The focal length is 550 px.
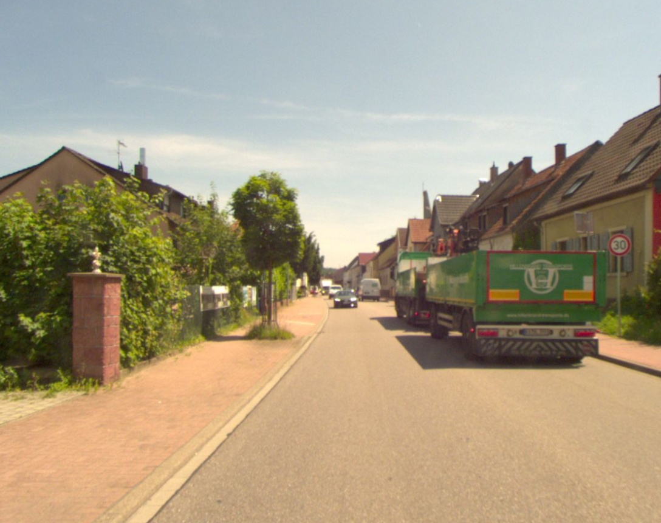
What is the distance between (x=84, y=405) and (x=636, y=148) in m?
22.8

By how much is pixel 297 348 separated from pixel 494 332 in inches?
261

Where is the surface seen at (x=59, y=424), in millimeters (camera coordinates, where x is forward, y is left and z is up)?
(6886, 3308, -2010)

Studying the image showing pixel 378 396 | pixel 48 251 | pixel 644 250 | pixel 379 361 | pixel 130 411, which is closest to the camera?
pixel 130 411

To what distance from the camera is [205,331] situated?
16077mm

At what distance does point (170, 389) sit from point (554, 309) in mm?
6686

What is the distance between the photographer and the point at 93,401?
8.14m

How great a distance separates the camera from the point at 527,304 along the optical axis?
373 inches

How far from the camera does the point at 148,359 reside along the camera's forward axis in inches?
428

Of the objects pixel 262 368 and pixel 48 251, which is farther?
pixel 262 368

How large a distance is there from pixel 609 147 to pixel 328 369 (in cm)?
2158

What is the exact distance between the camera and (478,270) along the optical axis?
33.2 feet

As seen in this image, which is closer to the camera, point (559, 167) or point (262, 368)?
point (262, 368)

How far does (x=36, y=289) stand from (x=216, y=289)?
9.85 metres

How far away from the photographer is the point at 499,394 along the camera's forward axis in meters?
8.33

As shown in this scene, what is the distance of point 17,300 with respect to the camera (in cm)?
943

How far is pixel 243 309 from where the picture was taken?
22.1 m

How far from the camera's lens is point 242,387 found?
9.46 meters

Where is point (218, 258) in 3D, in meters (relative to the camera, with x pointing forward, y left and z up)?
(20.06, 3.95, 0.07)

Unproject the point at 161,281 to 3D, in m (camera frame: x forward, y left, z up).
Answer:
(10.69, 3.17, -0.40)

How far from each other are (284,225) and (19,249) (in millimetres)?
7974

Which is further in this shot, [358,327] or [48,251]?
[358,327]

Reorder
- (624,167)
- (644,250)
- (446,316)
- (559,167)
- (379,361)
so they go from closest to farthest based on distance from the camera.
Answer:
(379,361) → (446,316) → (644,250) → (624,167) → (559,167)
